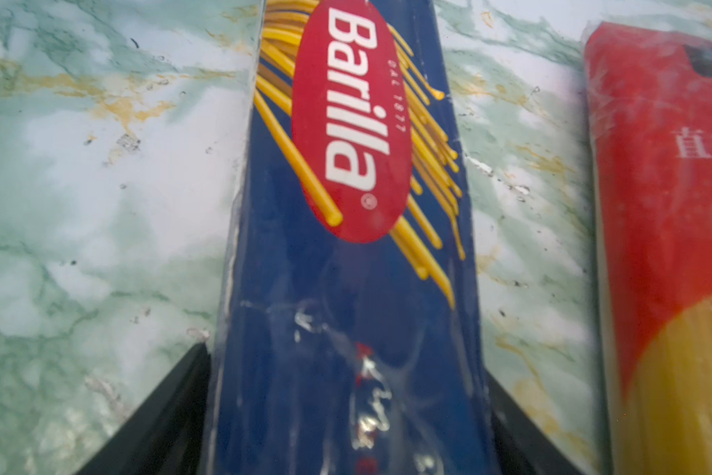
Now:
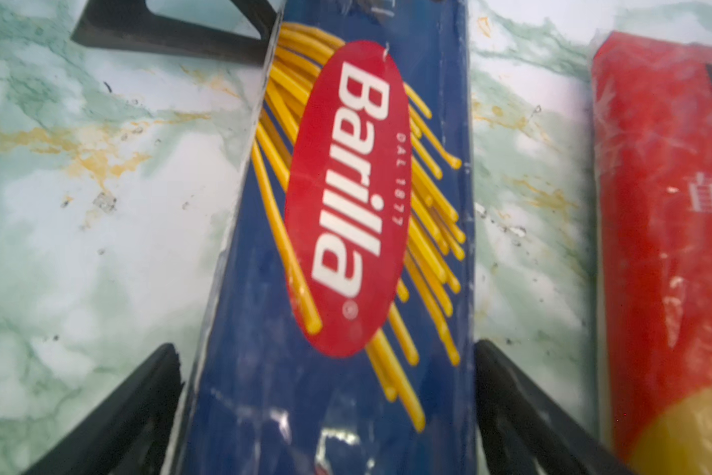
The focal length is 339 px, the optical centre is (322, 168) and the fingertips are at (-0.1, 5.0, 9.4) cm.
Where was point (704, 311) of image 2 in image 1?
[695, 237]
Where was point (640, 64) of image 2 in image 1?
[628, 44]
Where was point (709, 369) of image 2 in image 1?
[702, 285]
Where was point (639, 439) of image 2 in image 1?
[644, 355]
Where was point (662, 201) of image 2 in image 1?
[653, 151]
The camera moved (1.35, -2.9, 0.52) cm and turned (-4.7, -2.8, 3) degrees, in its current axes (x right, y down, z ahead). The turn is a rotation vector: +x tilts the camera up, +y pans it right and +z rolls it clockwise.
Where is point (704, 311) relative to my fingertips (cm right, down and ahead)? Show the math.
In image 1: (695, 237)
Lens distortion: small
With the camera's turn undone = (695, 237) rotated by (4.7, 2.8, -3) degrees = (732, 191)
Parallax in y = 191 - 311 = -120 px
Pixels from centre = 191 - 168 = 23 px
Depth = (focal length * move down - pixels from centre * move ahead) / parallax = (339 * (-2.9) - 23 * 0.52) / (-120) = (-983.1 - 11.96) / (-120) = -995.06 / (-120) = 8.3 cm
Right of the camera: about 9.4 cm
Down from the camera: about 3.3 cm
Offset = (right, down, depth) - fingertips = (9.4, 3.3, 8.3) - (-0.1, 5.0, 9.4) = (9.5, -1.7, -1.1) cm
Between the fingers? no
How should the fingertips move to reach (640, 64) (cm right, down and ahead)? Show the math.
In image 1: (628, 44)
Lens distortion: small
With the camera's turn undone = (628, 44) rotated by (4.7, 2.8, -3) degrees = (664, -13)
Parallax in y = -13 - 64 = -77 px
Pixels from centre = -13 - 168 = -181 px
Depth = (focal length * move down - pixels from centre * move ahead) / parallax = (339 * (-2.9) - (-181) * 0.52) / (-77) = (-983.1 - (-94.12)) / (-77) = -888.98 / (-77) = 11.5 cm
Right of the camera: about 10.8 cm
Down from the camera: about -3.3 cm
Offset = (right, down, depth) - fingertips = (10.8, -3.3, 11.5) - (-0.1, 5.0, 9.4) = (10.9, -8.3, 2.1) cm
Between the fingers? no
